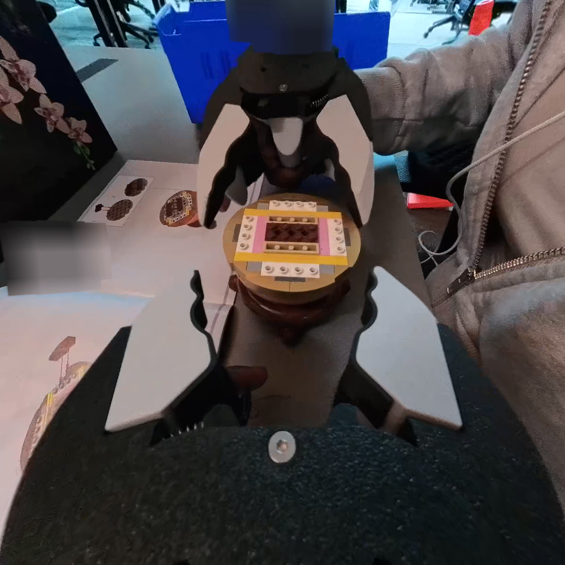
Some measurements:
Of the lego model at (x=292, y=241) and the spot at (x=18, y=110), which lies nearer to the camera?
The lego model at (x=292, y=241)
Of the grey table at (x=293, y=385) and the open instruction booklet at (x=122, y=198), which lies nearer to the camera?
The grey table
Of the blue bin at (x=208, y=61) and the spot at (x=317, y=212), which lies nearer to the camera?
The spot at (x=317, y=212)
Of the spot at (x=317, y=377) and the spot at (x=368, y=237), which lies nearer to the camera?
The spot at (x=317, y=377)
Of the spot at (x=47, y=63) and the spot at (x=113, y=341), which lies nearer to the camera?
The spot at (x=113, y=341)
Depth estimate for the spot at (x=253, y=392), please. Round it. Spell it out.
Fifteen centimetres
